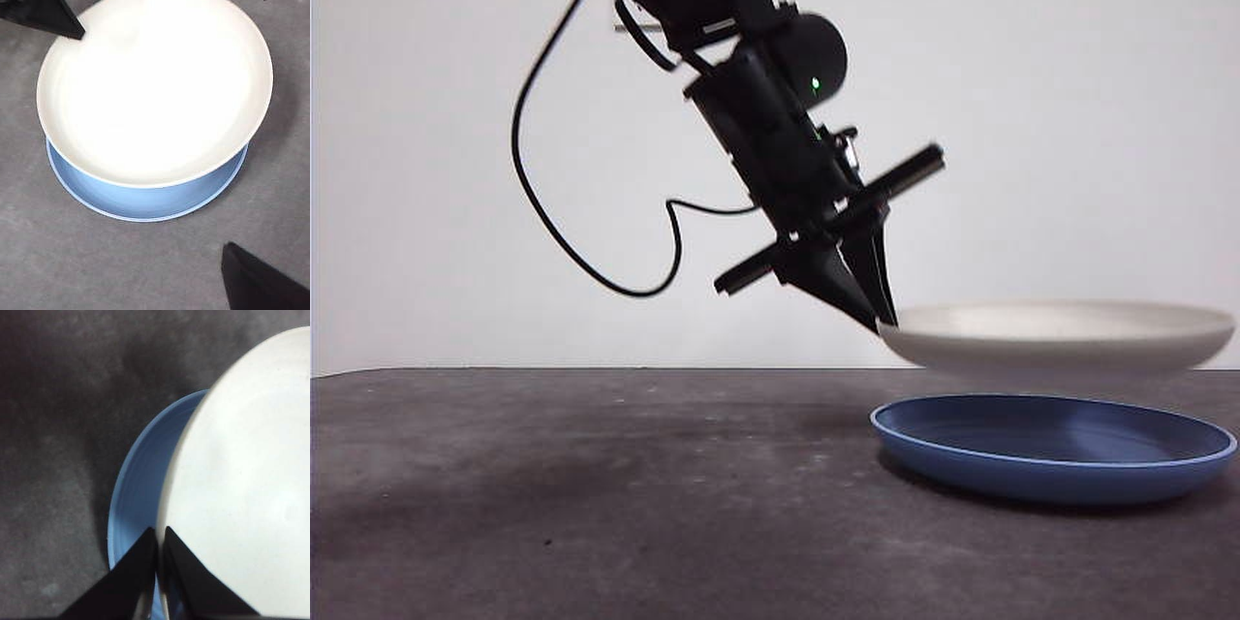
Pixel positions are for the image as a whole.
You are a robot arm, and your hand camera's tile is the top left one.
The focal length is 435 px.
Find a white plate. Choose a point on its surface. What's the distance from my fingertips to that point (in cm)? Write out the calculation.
Where the fingertips would meet: at (104, 258), depth: about 12.3 cm
White plate: at (156, 81), depth: about 42.0 cm
Forward = object depth - fingertip depth = 42.0 - 12.3 = 29.7 cm
Right of the fingertips: about 5.3 cm
Down from the fingertips: about -9.9 cm
Distance = sqrt(forward^2 + right^2 + down^2) = sqrt(29.7^2 + 5.3^2 + (-9.9)^2) = 31.8 cm
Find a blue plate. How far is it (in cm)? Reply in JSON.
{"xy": [146, 198], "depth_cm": 41.5}
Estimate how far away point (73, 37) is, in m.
0.42
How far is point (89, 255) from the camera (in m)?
0.41
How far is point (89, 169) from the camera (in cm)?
38.0
